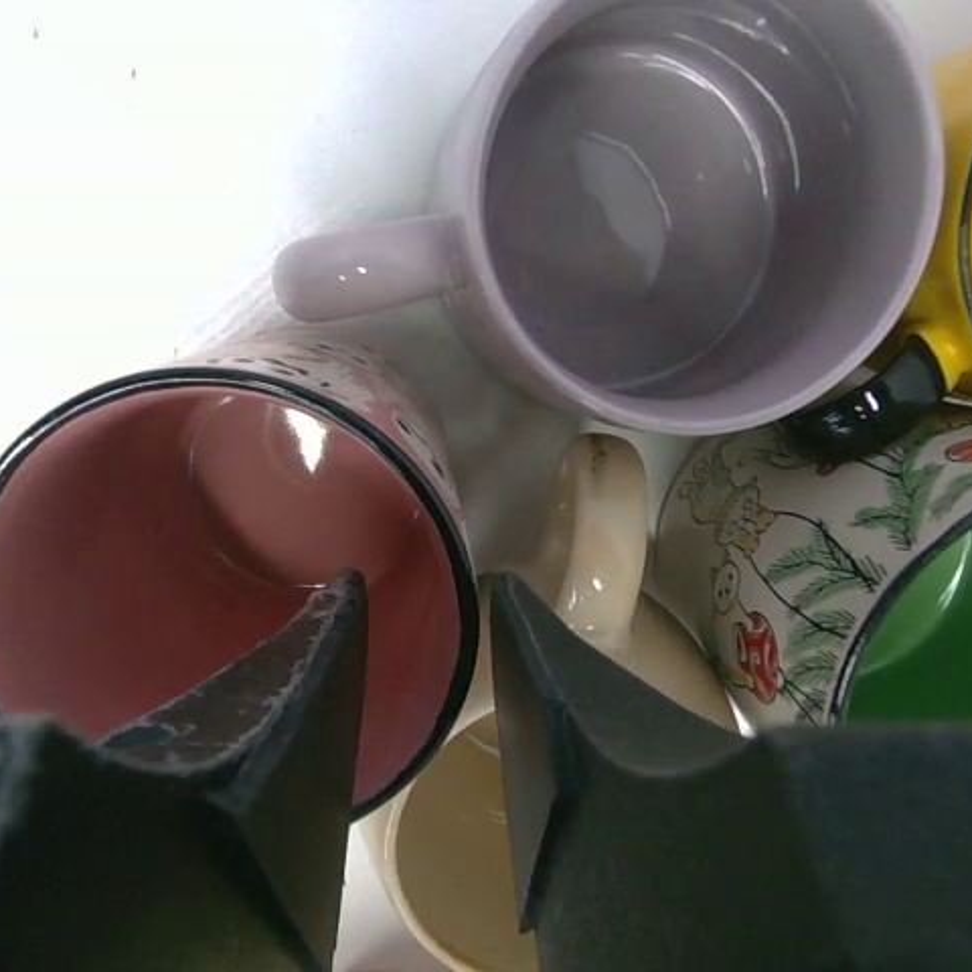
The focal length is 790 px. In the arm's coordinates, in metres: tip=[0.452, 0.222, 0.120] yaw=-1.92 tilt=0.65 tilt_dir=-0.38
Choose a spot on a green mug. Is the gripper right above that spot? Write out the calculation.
Green mug: pixel (889, 586)
Spot straight below the gripper: (428, 584)
Gap right in the picture ≈ 0.083 m
Gap up in the picture ≈ 0.003 m
Picture right, in the arm's axes = (cos(yaw), sin(yaw)) = (cos(-1.92), sin(-1.92)) = (-0.342, -0.940)
Picture up, in the arm's axes = (-sin(yaw), cos(yaw)) = (0.940, -0.342)
Move = gap right × picture right + gap up × picture up = 0.083 × (-0.342, -0.940) + 0.003 × (0.940, -0.342) = (-0.026, -0.079) m
Target = tip + move = (0.452, 0.222) + (-0.026, -0.079) = (0.426, 0.143) m
Length of the move = √((-0.026)² + (-0.079)²) = 0.083 m
Lined up (within 0.02 m)? 0.083 ≥ 0.02, so no
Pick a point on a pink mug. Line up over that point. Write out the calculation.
Pink mug: pixel (156, 527)
Spot straight below the gripper: (428, 584)
Gap right in the picture ≈ -0.070 m
Gap up in the picture ≈ -0.005 m, after correcting for the viewing angle (in raw pixels, the point is above the landing spot)
Picture right, in the arm's axes = (cos(yaw), sin(yaw)) = (cos(-1.92), sin(-1.92)) = (-0.342, -0.940)
Picture up, in the arm's axes = (-sin(yaw), cos(yaw)) = (0.940, -0.342)
Move = gap right × picture right + gap up × picture up = -0.070 × (-0.342, -0.940) + (-0.005) × (0.940, -0.342) = (0.019, 0.068) m
Target = tip + move = (0.452, 0.222) + (0.019, 0.068) = (0.471, 0.290) m
Length of the move = √(0.019² + 0.068²) = 0.071 m
Lined up to begin with (within 0.02 m)? 0.071 ≥ 0.02, so no
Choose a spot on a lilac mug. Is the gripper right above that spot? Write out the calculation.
Lilac mug: pixel (679, 227)
Spot straight below the gripper: (428, 584)
Gap right in the picture ≈ 0.073 m
Gap up in the picture ≈ 0.074 m
Picture right, in the arm's axes = (cos(yaw), sin(yaw)) = (cos(-1.92), sin(-1.92)) = (-0.342, -0.940)
Picture up, in the arm's axes = (-sin(yaw), cos(yaw)) = (0.940, -0.342)
Move = gap right × picture right + gap up × picture up = 0.073 × (-0.342, -0.940) + 0.074 × (0.940, -0.342) = (0.045, -0.094) m
Target = tip + move = (0.452, 0.222) + (0.045, -0.094) = (0.497, 0.128) m
Length of the move = √(0.045² + (-0.094)²) = 0.104 m
Lined up (within 0.02 m)? 0.104 ≥ 0.02, so no
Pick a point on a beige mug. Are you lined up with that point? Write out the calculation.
Beige mug: pixel (436, 841)
Spot straight below the gripper: (428, 584)
Gap right in the picture ≈ 0.003 m
Gap up in the picture ≈ -0.080 m
Picture right, in the arm's axes = (cos(yaw), sin(yaw)) = (cos(-1.92), sin(-1.92)) = (-0.342, -0.940)
Picture up, in the arm's axes = (-sin(yaw), cos(yaw)) = (0.940, -0.342)
Move = gap right × picture right + gap up × picture up = 0.003 × (-0.342, -0.940) + (-0.080) × (0.940, -0.342) = (-0.076, 0.025) m
Target = tip + move = (0.452, 0.222) + (-0.076, 0.025) = (0.376, 0.247) m
Length of the move = √((-0.076)² + 0.025²) = 0.080 m
Lined up (within 0.02 m)? 0.080 ≥ 0.02, so no
